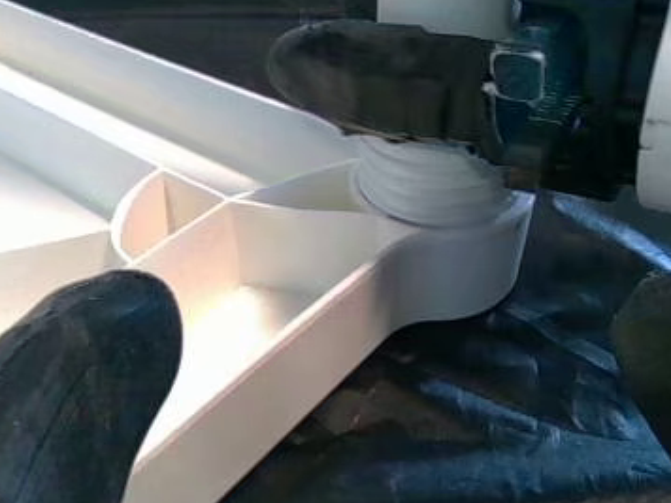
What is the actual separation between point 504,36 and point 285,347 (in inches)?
3.39

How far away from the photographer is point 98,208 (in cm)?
25.8

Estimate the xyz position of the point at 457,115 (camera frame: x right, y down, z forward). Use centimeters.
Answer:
(2.7, -3.0, 16.9)

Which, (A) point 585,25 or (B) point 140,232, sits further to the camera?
(B) point 140,232

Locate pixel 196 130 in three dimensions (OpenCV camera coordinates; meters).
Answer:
(-0.052, -0.045, 0.286)

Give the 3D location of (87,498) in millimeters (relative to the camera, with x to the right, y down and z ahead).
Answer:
(-23, 23, 72)

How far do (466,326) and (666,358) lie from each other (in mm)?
131

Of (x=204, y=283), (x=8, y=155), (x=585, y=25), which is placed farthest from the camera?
(x=8, y=155)

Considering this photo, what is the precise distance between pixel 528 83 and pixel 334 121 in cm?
5.3

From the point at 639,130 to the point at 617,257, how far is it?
0.297ft

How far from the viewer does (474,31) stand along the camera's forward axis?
175 mm

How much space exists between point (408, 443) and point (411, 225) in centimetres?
5.6

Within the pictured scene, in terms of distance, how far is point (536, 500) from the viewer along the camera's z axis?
17.2 centimetres

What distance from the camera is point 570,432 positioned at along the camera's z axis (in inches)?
7.29

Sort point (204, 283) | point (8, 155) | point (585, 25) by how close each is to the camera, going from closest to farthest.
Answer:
point (585, 25)
point (204, 283)
point (8, 155)

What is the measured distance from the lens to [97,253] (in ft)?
0.71

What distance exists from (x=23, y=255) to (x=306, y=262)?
7.8 cm

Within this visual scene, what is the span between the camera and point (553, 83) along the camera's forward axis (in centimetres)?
15.7

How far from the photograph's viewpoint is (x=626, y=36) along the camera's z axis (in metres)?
0.15

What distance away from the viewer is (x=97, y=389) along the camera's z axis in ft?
0.25

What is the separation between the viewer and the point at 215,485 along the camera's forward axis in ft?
0.56

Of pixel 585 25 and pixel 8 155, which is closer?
pixel 585 25

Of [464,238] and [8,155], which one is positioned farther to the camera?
[8,155]
